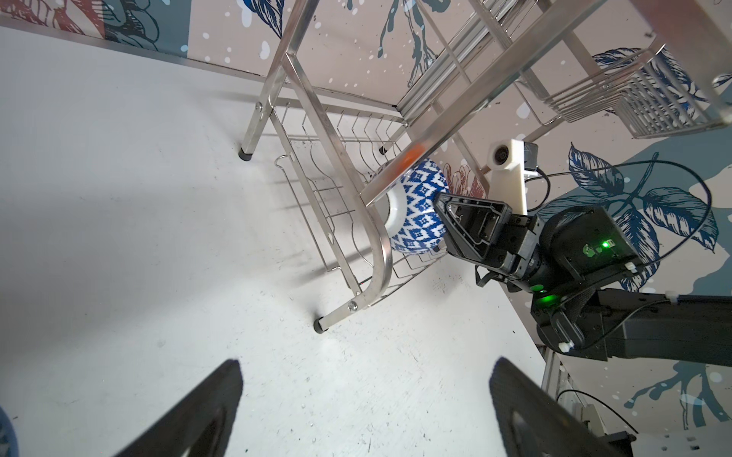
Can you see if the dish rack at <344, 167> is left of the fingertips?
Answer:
Yes.
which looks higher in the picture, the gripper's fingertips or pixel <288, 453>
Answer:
The gripper's fingertips.
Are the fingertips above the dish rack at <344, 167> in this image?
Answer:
No.
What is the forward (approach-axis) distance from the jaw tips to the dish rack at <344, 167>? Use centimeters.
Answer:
About 15.0 cm.
